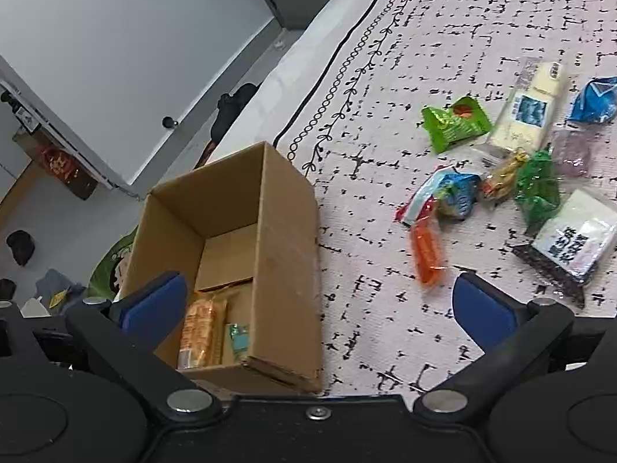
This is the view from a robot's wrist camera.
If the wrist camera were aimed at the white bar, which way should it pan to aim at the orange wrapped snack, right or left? left
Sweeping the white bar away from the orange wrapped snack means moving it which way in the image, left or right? right
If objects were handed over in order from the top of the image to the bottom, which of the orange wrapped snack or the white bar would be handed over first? the white bar
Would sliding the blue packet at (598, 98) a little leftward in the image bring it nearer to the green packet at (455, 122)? yes
